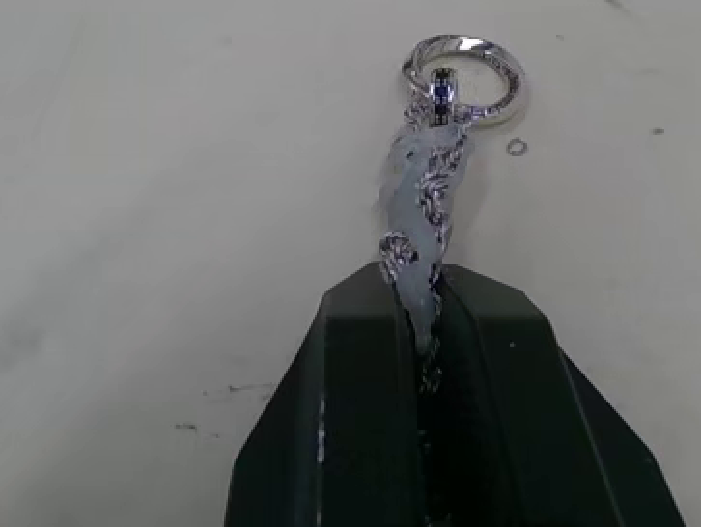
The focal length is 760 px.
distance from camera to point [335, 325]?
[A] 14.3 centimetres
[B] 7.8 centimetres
[B] 7.8 centimetres

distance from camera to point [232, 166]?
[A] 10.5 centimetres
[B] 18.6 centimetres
[A] 10.5 centimetres

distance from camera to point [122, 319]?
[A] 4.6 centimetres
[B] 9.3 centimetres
[B] 9.3 centimetres

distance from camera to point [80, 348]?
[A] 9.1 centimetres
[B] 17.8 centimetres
[A] 9.1 centimetres

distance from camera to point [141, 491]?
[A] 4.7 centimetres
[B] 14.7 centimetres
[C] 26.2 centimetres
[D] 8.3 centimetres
[D] 8.3 centimetres

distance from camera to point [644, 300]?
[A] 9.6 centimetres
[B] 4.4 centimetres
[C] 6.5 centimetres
[A] 9.6 centimetres

